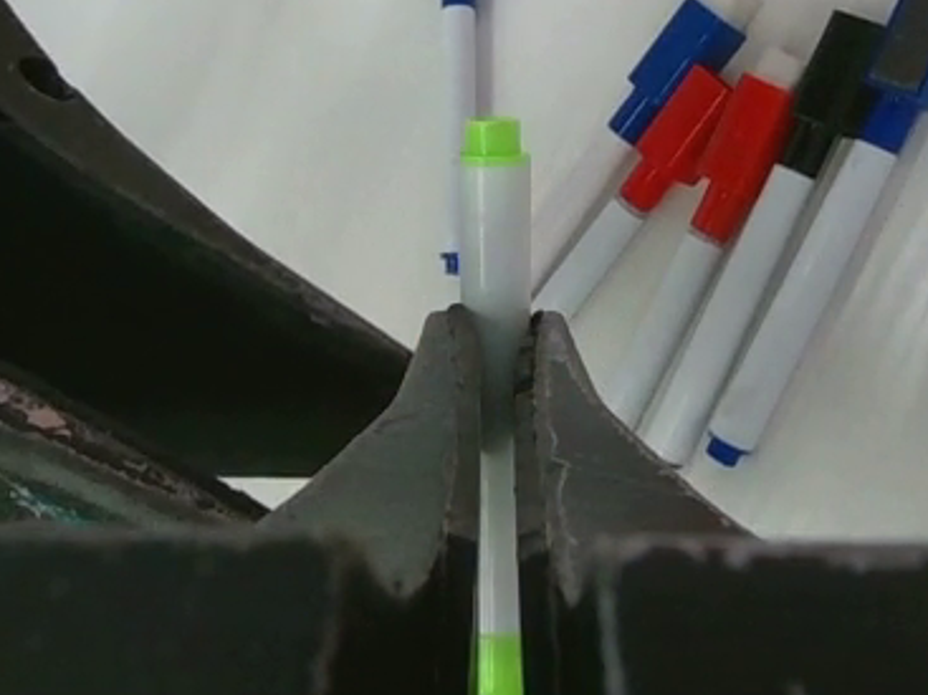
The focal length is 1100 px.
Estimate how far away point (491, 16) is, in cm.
29.2
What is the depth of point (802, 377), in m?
0.22
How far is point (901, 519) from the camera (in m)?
0.20
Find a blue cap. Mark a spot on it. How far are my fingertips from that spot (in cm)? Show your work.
Where the fingertips would meet: at (503, 334), depth ≈ 15.0 cm
Blue cap: at (696, 41), depth ≈ 23.9 cm
Forward = object depth - fingertip depth = 23.9 - 15.0 = 8.9 cm
Right of the fingertips ≈ 4.1 cm
Down from the fingertips ≈ -5.4 cm
Total distance = √(forward² + right² + down²) = √(8.9² + 4.1² + (-5.4)²) = 11.2 cm
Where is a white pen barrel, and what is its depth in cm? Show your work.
Pixel: (807, 289)
Opposite edges: (728, 442), (879, 148)
Size in the image = √((879 - 728)² + (442 - 148)²) = 331 px
Real size ≈ 6.7 cm
Depth = focal length · real size / size in the image = 1100 · 6.7 / 331 = 22.3 cm
